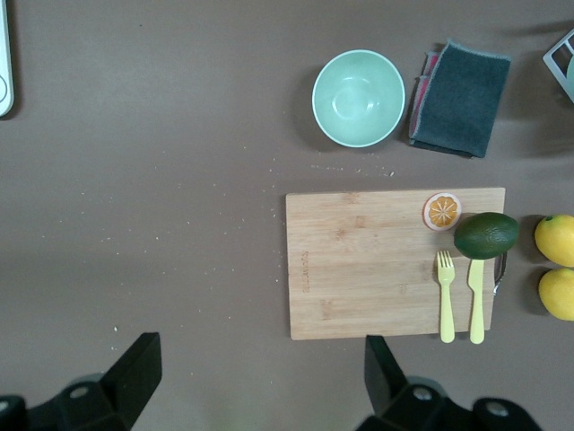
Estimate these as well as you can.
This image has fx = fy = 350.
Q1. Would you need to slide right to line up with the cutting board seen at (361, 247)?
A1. yes

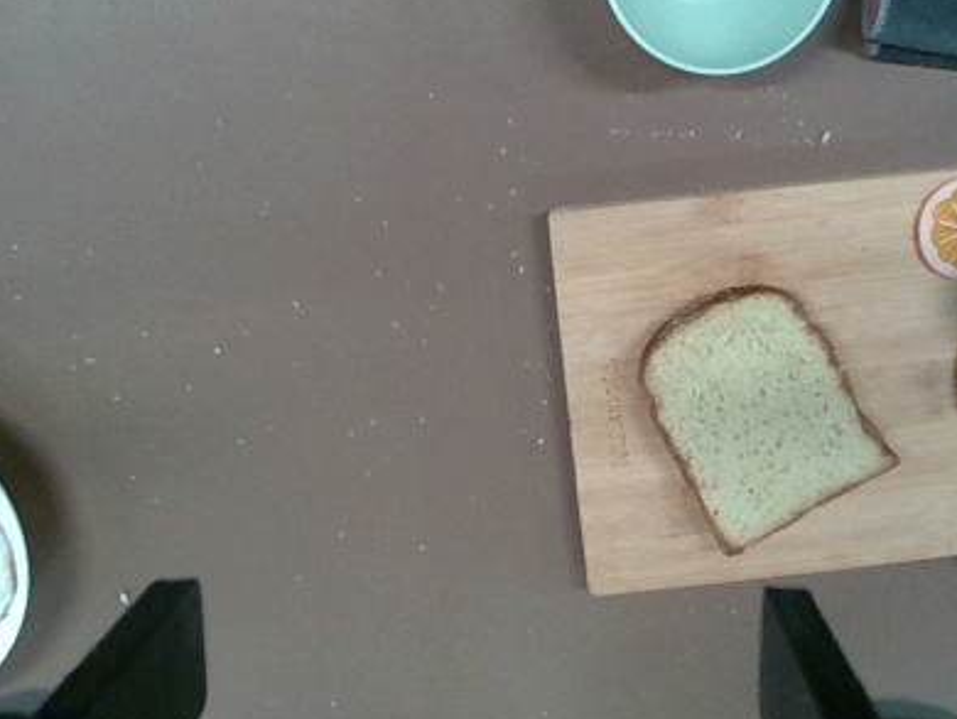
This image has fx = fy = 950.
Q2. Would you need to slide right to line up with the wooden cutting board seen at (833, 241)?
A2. yes

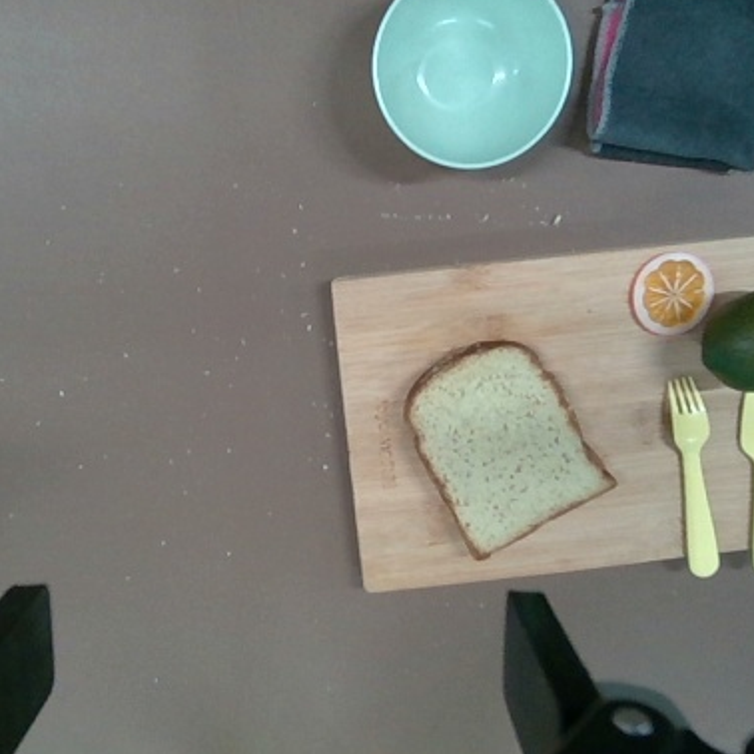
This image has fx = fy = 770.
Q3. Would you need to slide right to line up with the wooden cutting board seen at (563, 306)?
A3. yes

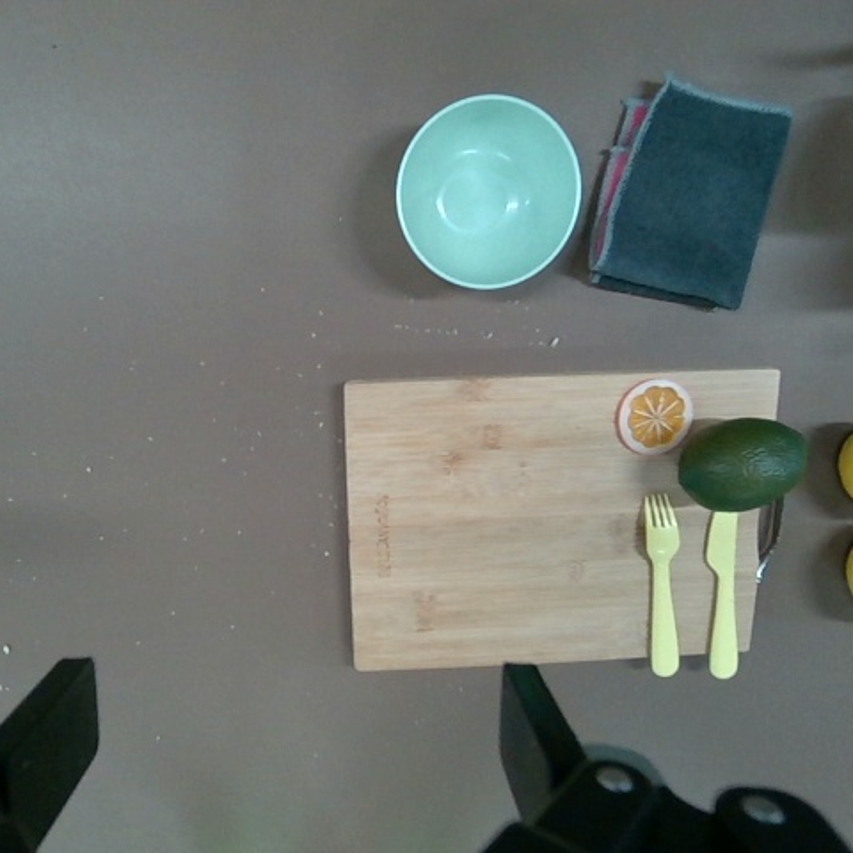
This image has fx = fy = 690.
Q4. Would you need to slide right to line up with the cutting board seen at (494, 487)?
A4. yes

